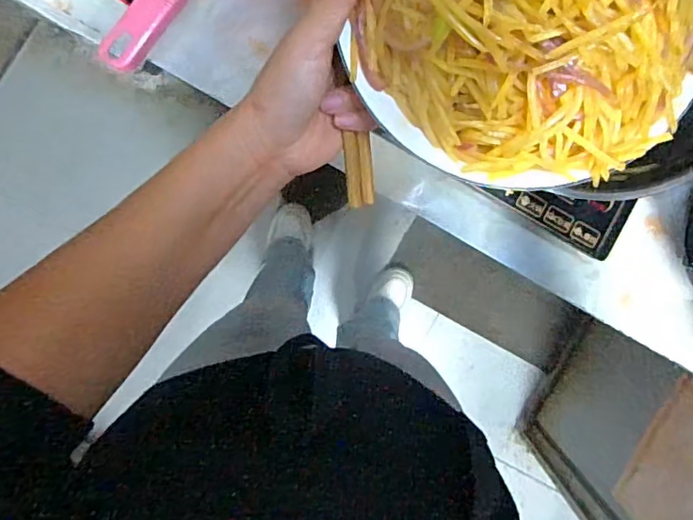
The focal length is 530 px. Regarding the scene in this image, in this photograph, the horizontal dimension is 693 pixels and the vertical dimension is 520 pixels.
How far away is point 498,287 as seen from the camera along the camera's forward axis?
1298 millimetres

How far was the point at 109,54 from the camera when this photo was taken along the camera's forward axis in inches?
17.05

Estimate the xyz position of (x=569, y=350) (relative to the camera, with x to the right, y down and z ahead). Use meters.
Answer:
(0.555, 0.220, 1.291)

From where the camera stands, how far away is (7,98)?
1.234 metres

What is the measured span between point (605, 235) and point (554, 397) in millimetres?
915

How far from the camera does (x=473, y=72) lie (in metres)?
0.236

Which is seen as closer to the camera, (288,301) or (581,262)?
(581,262)

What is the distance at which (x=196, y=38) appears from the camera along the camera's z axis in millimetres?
515

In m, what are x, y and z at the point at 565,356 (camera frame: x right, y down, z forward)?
(0.548, 0.234, 1.298)

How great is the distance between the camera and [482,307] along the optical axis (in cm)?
131.7

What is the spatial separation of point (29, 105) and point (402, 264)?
0.902m

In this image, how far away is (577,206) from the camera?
49.1 cm

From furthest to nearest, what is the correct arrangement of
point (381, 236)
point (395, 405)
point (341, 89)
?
1. point (381, 236)
2. point (395, 405)
3. point (341, 89)

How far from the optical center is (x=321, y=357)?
1.417ft

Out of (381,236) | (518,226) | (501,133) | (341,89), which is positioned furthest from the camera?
(381,236)

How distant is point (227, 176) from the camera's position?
0.278 meters

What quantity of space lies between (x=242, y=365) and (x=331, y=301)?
0.880 metres

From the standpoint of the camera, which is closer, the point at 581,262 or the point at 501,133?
the point at 501,133

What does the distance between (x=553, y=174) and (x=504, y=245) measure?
29.9 cm

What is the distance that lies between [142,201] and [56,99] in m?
1.133

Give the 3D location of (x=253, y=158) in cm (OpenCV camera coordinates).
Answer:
(-4.5, -5.3, 27.5)

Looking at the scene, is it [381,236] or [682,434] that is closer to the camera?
[682,434]

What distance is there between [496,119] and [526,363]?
118.8 centimetres
